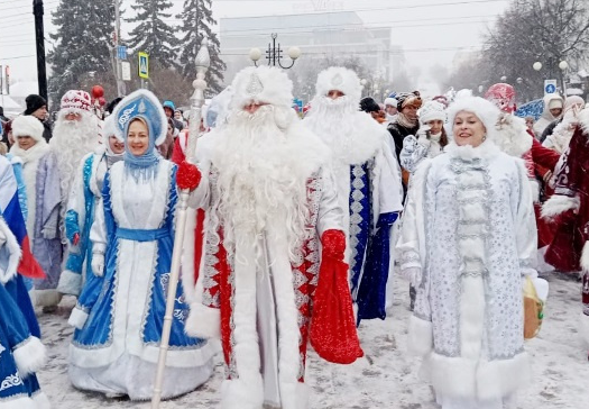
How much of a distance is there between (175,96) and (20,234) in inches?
1314

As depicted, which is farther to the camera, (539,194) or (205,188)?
(539,194)

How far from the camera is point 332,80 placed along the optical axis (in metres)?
6.45

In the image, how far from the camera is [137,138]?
495 cm

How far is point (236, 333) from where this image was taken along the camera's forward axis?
13.3 ft

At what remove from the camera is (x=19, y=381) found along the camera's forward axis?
388 centimetres

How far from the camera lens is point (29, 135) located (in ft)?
22.8

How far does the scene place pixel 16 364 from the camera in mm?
3895

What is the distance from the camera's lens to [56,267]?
7124 mm

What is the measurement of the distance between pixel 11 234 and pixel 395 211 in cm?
363

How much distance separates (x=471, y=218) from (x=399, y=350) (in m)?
2.06

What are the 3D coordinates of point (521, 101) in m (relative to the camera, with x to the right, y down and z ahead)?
(15.43, -7.01, 48.06)

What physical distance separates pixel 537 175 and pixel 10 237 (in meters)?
6.20

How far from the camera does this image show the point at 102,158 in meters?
5.93

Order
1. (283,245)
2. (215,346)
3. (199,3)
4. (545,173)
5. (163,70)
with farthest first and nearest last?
(199,3), (163,70), (545,173), (215,346), (283,245)

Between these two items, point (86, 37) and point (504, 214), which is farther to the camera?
point (86, 37)

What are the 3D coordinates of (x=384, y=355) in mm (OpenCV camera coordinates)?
(763, 1290, 5933)

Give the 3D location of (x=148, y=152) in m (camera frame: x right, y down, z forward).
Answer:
(-1.08, -0.39, 5.03)

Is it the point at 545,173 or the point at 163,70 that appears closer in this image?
the point at 545,173

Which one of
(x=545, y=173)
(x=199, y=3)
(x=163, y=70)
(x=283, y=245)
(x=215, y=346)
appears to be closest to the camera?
(x=283, y=245)

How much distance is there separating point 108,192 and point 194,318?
4.70 ft

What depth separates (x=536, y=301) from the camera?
4.49 metres

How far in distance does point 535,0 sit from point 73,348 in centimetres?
4006
